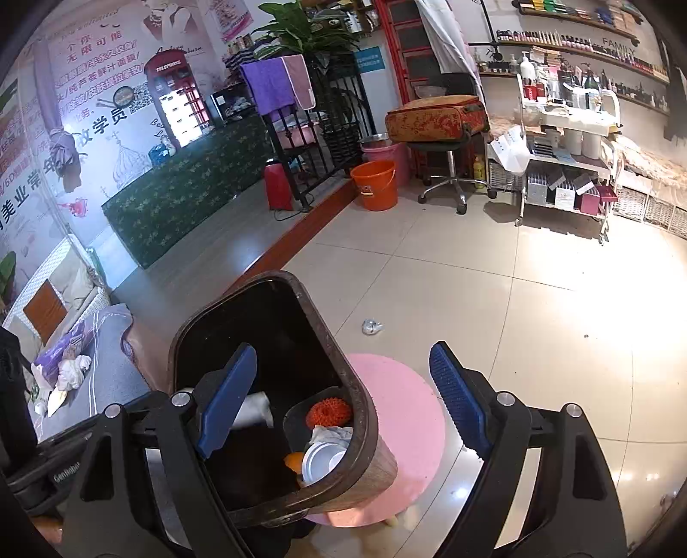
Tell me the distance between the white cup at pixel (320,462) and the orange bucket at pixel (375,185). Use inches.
56.4 inches.
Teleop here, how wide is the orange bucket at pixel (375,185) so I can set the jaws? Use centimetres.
23.6 centimetres.
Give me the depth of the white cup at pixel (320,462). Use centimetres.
30.3 centimetres.
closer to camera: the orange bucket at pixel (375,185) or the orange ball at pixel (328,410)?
The orange ball.
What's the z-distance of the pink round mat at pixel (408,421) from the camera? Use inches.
15.9 inches.
